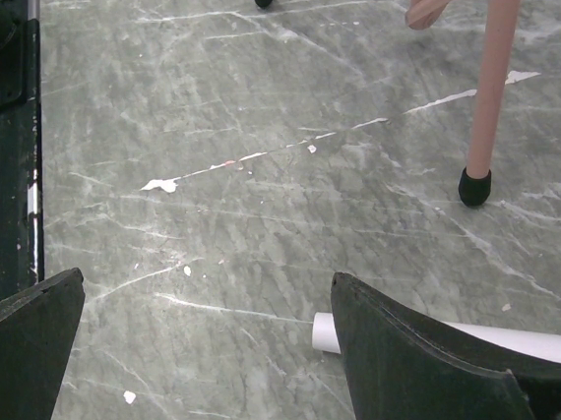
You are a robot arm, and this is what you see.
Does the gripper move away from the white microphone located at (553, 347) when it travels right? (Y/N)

N

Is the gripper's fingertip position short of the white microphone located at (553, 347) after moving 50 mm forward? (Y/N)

N

